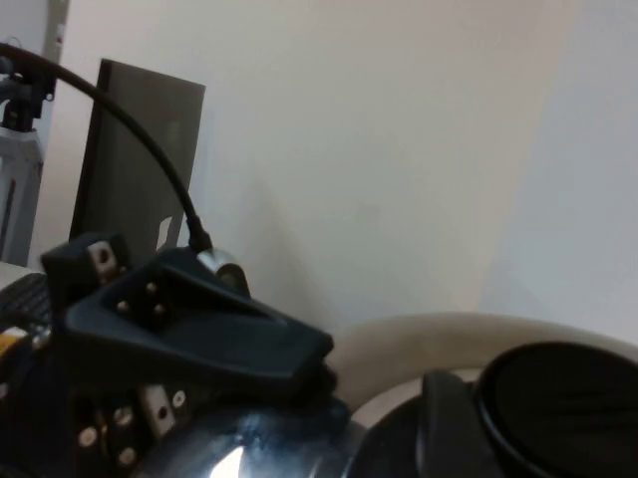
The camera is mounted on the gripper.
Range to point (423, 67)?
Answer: 28.7 inches
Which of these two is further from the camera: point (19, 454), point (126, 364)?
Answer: point (19, 454)
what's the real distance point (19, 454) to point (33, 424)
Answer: 0.4 inches
